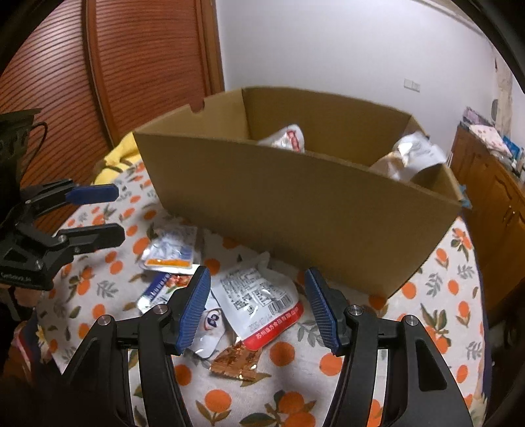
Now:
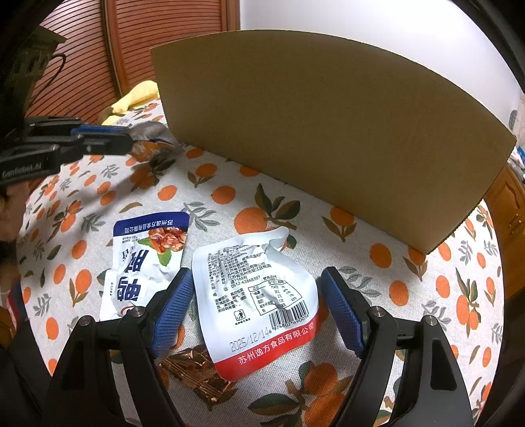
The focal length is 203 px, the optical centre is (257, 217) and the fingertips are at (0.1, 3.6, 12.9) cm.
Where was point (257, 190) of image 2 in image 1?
[237, 260]
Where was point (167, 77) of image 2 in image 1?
[151, 160]
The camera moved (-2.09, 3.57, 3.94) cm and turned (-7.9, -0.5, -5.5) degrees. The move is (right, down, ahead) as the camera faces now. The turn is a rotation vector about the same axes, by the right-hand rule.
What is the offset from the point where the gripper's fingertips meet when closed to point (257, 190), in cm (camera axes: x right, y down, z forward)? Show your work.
Same point in image 1: (237, 260)
Lens distortion: small
With the camera's turn undone = (237, 260) rotated by (7.9, 0.5, 5.5) degrees = (237, 229)
Disparity in y = 229 - 190 = 39 px
Pixels from centre = 229 - 217 = 12 px
Depth = (focal length * move down - pixels from centre * move ahead) / disparity = (203 * 3.57 - 12 * 3.94) / 39 = (724.71 - 47.28) / 39 = 677.43 / 39 = 17.4 cm
Right of the camera = (x - centre x) * depth / focal length = (257 - 257) * 17.4 / 203 = 0.0 cm
Down from the camera = (y - centre y) * depth / focal length = (190 - 217) * 17.4 / 203 = -2.3 cm
Offset = (right, down, depth) - fingertips = (0.0, -2.3, 17.4) - (0.1, 3.6, 12.9) = (-0.1, -5.9, 4.5) cm
Is that point where the fingertips would close? no
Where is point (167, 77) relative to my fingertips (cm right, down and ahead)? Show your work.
Same point in image 1: (151, 160)
Lens distortion: too large to triangulate
Depth by eye: about 14.7 cm
Right of the camera: about -8.7 cm
Down from the camera: about -13.6 cm
Offset = (right, down, depth) - fingertips = (-8.7, -13.6, 14.7) - (0.1, 3.6, 12.9) = (-8.8, -17.2, 1.8) cm
Is that point where the fingertips would close? no
